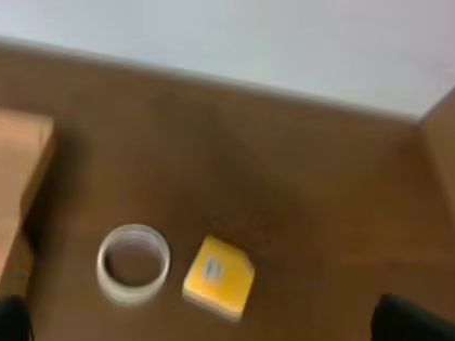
Query: How far would my fingertips travel in a straight line to get to the yellow notepad in centimetres?
Result: About 37.8 cm from the yellow notepad.
Query: What's the sideways correction so the jaws line up with the tape roll at pixel (140,236) in centimetres?
Result: Best guess: 8.2 cm left.
Query: How far ahead of the fingertips, along the gripper's axis, is the tape roll at pixel (140,236) in centimetres?
Result: It's 34.1 cm.
